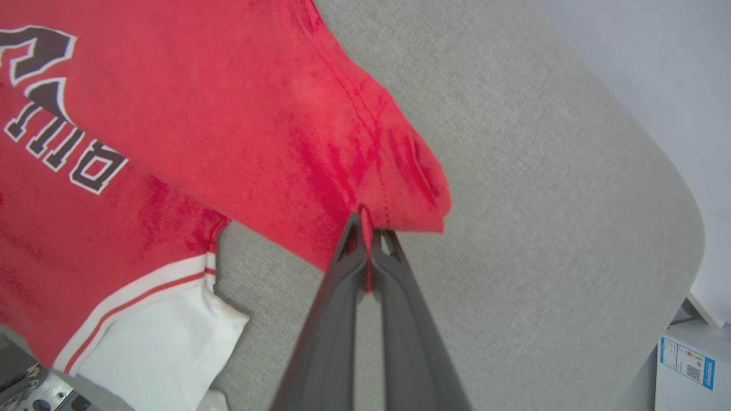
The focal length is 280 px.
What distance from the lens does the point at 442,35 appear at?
0.719 ft

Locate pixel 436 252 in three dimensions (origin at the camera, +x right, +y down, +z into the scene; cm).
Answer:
(5.6, 3.9, 21.5)

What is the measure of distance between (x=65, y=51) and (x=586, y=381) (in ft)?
1.607

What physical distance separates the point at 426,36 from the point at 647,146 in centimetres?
24.6

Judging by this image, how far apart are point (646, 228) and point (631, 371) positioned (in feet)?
0.467

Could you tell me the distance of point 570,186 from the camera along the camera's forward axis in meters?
0.236

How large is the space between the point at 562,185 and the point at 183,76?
0.304 meters

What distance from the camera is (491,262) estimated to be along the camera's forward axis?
223mm

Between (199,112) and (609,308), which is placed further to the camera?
(609,308)

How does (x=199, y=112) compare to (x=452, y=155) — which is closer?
(x=199, y=112)

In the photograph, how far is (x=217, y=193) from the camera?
0.187 m

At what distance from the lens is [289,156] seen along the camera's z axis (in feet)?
0.625

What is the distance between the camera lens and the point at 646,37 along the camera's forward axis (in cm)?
31.7

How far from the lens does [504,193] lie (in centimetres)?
22.4

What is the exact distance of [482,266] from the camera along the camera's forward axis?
0.727 feet

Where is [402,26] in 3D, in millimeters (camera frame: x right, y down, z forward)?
(30, -135, 213)

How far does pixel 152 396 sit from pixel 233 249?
0.377 feet

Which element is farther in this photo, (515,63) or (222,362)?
(515,63)

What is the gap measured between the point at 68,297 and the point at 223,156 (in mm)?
151

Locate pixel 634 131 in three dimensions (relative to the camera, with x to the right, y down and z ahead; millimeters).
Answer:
(260, -68, 257)

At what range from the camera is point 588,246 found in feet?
0.786
